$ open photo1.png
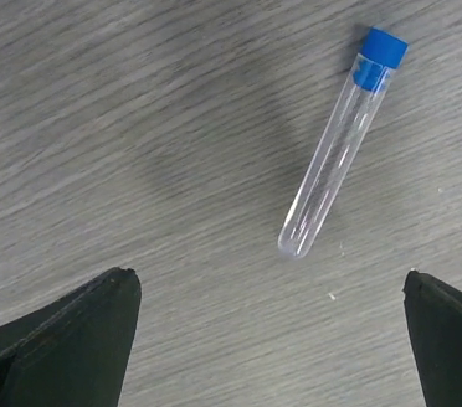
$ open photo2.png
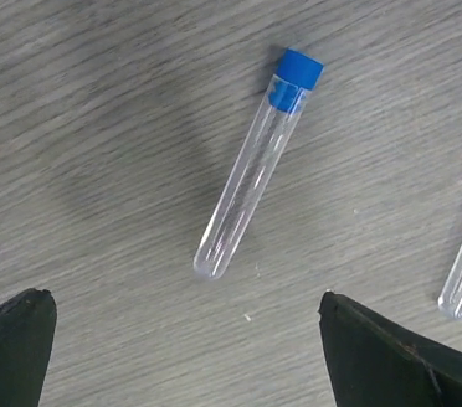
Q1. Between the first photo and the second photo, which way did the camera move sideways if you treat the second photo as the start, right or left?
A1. left

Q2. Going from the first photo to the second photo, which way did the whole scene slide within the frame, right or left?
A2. left

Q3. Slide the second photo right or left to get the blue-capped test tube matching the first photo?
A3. right

